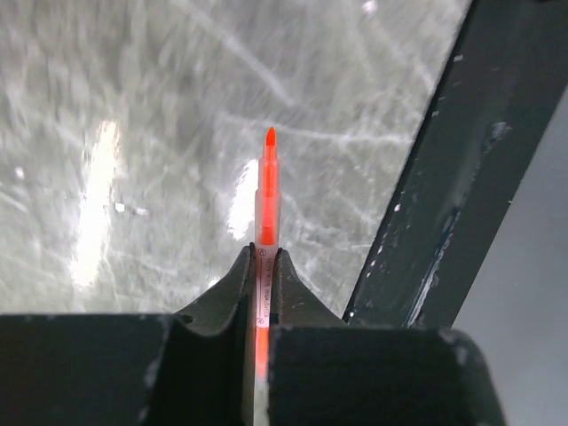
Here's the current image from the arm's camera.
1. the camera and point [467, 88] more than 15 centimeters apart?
Yes.
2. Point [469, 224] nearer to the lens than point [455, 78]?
No.
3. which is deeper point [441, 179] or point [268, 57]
Point [441, 179].
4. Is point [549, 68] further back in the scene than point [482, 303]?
No.
